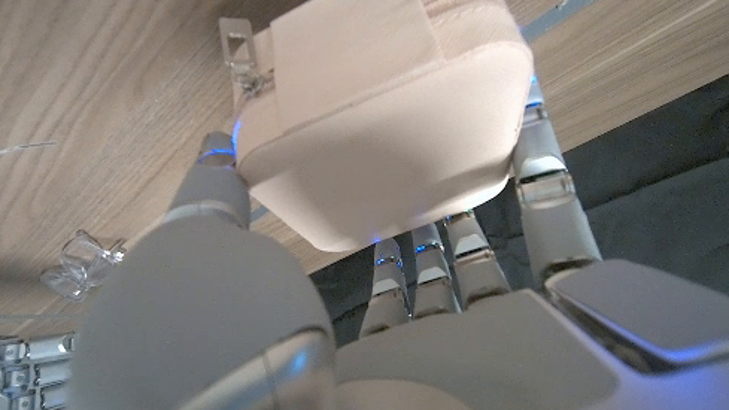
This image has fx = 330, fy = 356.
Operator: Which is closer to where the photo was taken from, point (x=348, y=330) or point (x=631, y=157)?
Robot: point (x=631, y=157)
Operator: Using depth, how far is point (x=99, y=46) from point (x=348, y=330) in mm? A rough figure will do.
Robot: 594 mm
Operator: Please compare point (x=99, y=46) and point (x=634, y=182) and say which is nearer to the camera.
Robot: point (x=99, y=46)
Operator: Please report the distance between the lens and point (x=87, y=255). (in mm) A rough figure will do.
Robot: 327 mm
